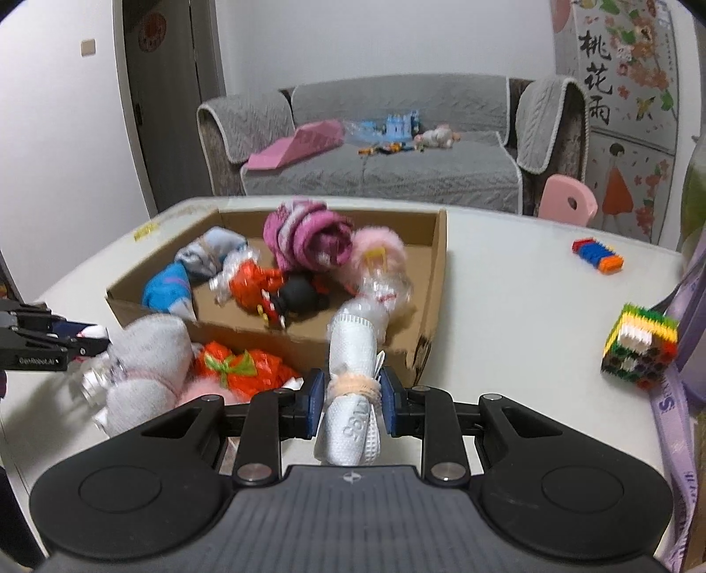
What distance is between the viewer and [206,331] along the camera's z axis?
0.760ft

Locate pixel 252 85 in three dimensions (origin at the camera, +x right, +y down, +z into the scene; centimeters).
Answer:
(-64.3, -141.0, 173.6)

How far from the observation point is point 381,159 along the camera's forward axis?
1.174m

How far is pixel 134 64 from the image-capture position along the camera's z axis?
5.280ft

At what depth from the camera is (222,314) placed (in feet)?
1.025

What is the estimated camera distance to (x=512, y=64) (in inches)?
46.09

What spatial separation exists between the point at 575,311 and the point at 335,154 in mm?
1207

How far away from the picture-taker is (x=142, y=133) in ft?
6.527

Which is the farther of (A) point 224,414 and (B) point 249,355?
(B) point 249,355

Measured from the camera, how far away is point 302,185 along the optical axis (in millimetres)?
1249

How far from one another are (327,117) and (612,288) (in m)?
1.674

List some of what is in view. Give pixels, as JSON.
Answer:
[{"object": "peach band", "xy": [353, 387]}]

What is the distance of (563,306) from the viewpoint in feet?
0.907

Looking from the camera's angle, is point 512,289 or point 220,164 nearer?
point 512,289

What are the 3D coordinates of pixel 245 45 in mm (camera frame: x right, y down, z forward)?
(-683, -1658, 1558)

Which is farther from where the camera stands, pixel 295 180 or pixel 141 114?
pixel 141 114

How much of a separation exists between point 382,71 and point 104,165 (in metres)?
1.514

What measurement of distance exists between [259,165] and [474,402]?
1.348m
